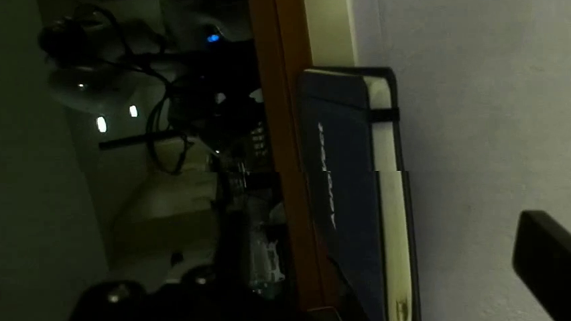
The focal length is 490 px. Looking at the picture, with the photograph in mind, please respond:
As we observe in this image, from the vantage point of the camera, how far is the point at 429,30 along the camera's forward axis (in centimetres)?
28.3

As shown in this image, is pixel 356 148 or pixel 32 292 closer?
pixel 356 148

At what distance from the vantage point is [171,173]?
4654mm

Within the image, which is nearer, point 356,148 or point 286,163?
point 356,148

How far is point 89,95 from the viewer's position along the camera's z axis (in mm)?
2098

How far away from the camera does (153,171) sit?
471.4cm

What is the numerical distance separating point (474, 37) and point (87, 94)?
6.720 feet

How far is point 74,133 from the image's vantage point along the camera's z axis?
4.013 m

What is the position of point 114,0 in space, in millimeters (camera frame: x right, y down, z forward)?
(-1530, -1429, 4466)

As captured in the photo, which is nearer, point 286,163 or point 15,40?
point 286,163

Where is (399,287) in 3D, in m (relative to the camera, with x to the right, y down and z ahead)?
(0.058, 0.064, 0.245)

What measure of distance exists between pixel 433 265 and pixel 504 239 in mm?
48

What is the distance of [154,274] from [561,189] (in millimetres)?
4278

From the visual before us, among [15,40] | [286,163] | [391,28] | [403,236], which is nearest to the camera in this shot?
[403,236]

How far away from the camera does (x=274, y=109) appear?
18.82 inches

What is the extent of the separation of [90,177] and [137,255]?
2.829 ft

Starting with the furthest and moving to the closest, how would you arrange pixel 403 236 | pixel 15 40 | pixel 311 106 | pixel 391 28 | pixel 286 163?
pixel 15 40, pixel 286 163, pixel 311 106, pixel 391 28, pixel 403 236

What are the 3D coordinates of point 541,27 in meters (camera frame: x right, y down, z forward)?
(0.148, -0.076, 0.286)

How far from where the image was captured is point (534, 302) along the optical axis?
0.316m

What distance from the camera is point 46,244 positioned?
4.038m

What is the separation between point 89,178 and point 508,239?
4.236 metres

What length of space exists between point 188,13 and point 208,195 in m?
3.356

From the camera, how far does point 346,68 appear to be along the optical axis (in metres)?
0.294
